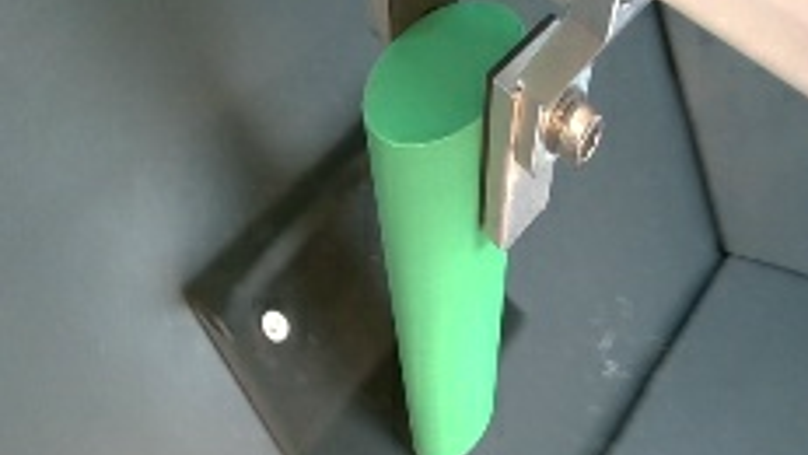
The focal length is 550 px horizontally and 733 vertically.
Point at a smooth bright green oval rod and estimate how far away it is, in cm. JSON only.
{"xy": [424, 99], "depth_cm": 12.3}
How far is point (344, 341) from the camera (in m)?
0.259
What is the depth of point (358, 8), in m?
0.262
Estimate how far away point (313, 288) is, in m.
0.249
